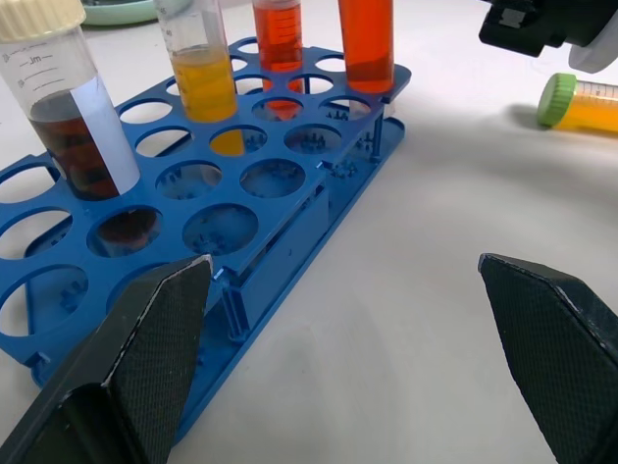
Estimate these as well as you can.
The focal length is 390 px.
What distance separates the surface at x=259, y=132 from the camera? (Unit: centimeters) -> 19.8cm
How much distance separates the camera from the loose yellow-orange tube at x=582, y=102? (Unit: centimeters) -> 25.9cm
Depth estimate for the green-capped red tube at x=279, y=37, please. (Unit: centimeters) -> 23.6cm
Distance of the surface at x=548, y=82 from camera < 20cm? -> No
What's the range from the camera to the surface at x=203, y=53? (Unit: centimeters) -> 18.2cm
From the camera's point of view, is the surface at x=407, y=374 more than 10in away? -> No
